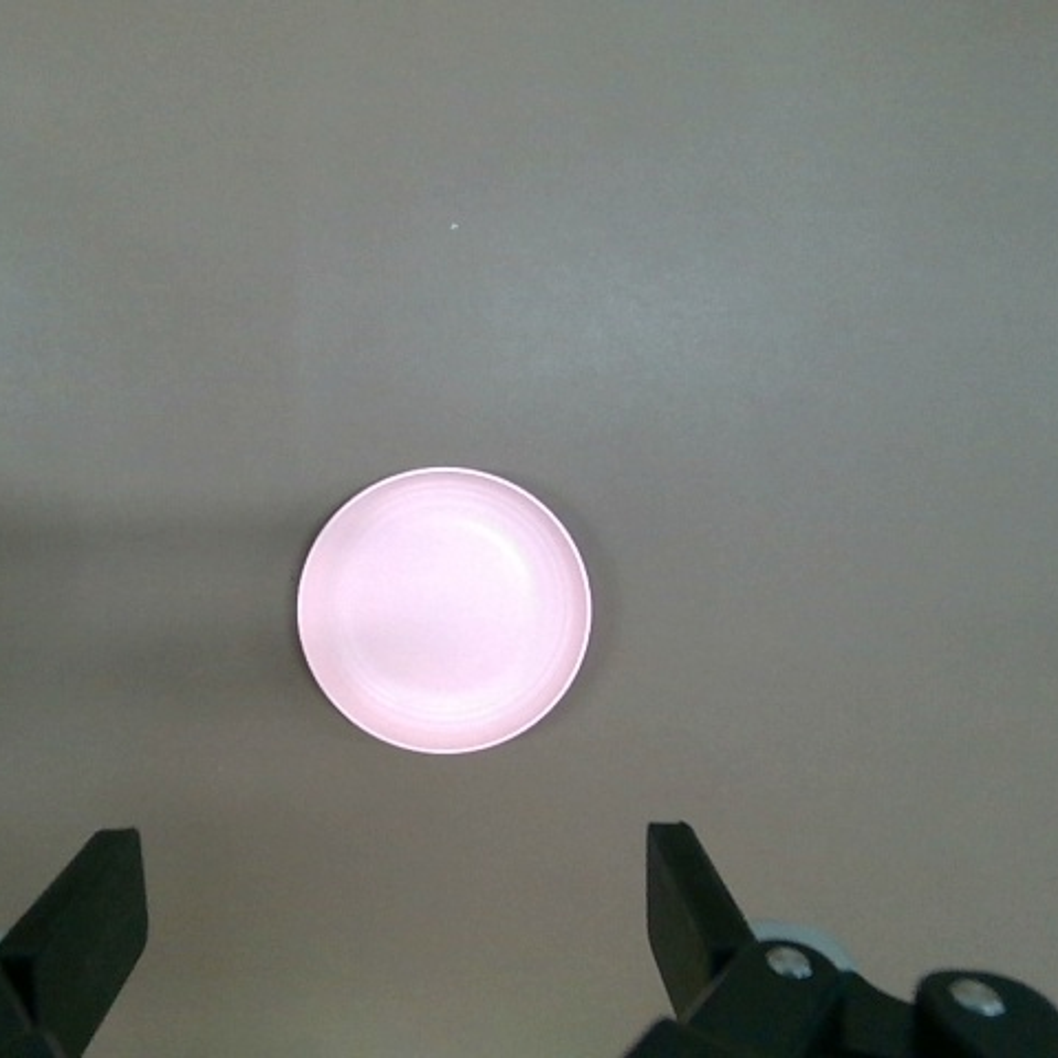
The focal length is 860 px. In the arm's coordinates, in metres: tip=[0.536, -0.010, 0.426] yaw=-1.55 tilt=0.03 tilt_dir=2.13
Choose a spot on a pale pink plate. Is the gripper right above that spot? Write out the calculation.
Pale pink plate: at (444, 585)
Spot straight below the gripper: (448, 537)
Offset right in the image ≈ -0.005 m
Offset up in the image ≈ -0.033 m
Image right, in the arm's axes = (cos(yaw), sin(yaw)) = (cos(-1.55), sin(-1.55)) = (0.021, -1.000)
Image up, in the arm's axes = (-sin(yaw), cos(yaw)) = (1.000, 0.021)
Move = offset right × image right + offset up × image up = -0.005 × (0.021, -1.000) + (-0.033) × (1.000, 0.021) = (-0.033, 0.004) m
New position = tip + move = (0.536, -0.010) + (-0.033, 0.004) = (0.503, -0.006) m
Distance to move = √((-0.033)² + 0.004²) = 0.033 m
Lined up (within 0.02 m)? 0.033 ≥ 0.02, so no
